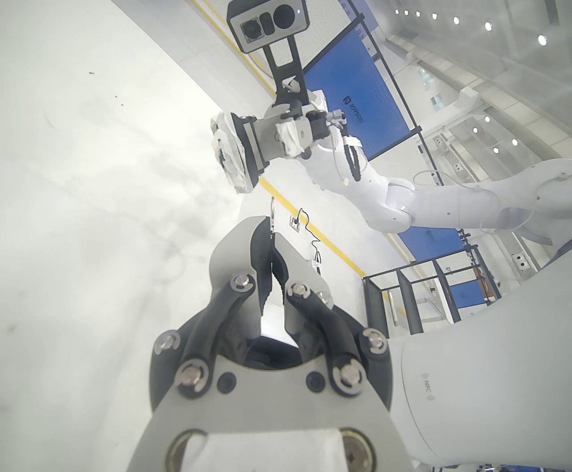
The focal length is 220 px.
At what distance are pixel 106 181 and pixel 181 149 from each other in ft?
0.520

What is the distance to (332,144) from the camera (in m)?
0.293

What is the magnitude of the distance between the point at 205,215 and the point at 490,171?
6166mm

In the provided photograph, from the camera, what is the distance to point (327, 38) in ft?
7.264

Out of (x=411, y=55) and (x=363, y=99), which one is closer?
(x=363, y=99)

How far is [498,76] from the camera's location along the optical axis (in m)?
3.372

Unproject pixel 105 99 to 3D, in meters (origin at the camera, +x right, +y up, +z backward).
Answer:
(-0.268, 0.212, -0.311)

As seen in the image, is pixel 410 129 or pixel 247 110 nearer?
pixel 247 110

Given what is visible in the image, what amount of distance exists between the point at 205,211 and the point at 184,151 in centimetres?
12.6

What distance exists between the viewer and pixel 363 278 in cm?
250.8

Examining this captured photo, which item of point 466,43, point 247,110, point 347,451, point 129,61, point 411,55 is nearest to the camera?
point 347,451

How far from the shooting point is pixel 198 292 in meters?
0.321

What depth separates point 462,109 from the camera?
13.246 feet

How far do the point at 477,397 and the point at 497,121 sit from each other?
6.016 meters

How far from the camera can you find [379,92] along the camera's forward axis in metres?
2.464

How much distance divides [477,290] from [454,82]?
4.320 meters

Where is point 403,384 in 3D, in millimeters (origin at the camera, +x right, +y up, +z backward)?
(213, -250, -345)

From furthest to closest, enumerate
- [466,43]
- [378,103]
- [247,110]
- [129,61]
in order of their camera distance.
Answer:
1. [466,43]
2. [378,103]
3. [247,110]
4. [129,61]

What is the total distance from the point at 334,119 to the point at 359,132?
3.067 meters

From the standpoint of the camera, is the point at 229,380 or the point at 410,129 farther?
the point at 410,129

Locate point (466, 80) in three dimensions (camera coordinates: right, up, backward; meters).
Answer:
(3.789, 3.119, -3.919)

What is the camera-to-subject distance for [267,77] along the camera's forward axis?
107.12 inches

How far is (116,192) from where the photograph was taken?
27.9 cm
